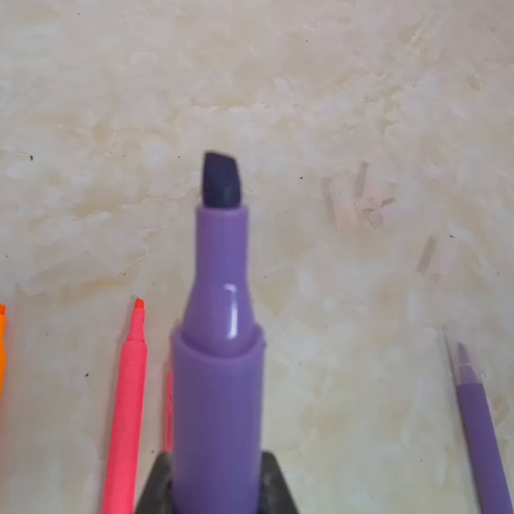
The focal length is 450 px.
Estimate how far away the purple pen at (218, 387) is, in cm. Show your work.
Real size ≈ 1.3 cm
Edges: (173, 387), (262, 387)
Size in pixels = 262 - 173 = 89 px
Depth = focal length × real size / size in pixels = 450 × 1.3 / 89 = 6.6 cm
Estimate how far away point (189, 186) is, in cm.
32.6
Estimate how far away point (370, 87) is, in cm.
42.4
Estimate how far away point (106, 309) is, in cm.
27.0
